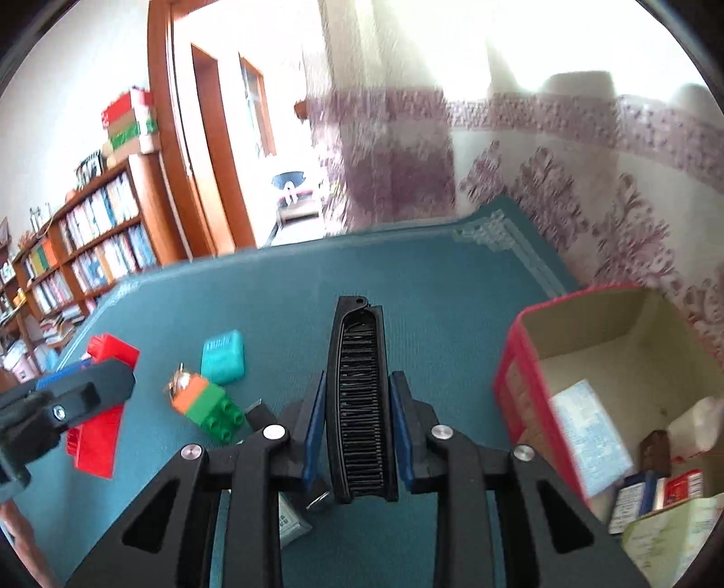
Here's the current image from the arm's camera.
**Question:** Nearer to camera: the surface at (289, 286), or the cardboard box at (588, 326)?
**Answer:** cardboard box at (588, 326)

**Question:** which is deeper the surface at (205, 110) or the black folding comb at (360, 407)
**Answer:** surface at (205, 110)

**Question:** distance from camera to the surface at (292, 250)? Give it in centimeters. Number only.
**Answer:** 39.1

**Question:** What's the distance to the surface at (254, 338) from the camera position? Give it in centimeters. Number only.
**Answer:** 25.2

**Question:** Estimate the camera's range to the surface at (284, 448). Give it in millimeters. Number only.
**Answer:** 73

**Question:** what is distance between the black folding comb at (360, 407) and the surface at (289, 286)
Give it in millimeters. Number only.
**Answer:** 235

